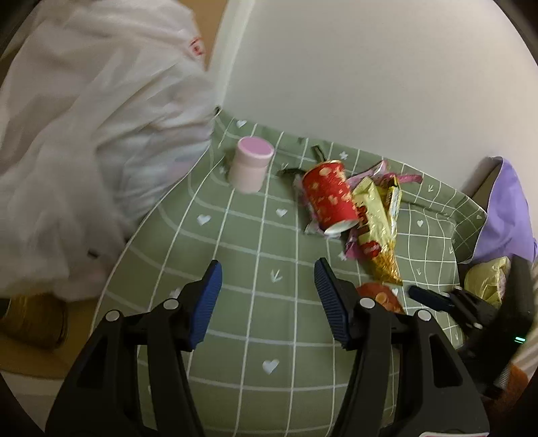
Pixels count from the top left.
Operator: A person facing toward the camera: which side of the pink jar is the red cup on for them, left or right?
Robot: left
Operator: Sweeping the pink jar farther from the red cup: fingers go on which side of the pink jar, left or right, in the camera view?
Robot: right
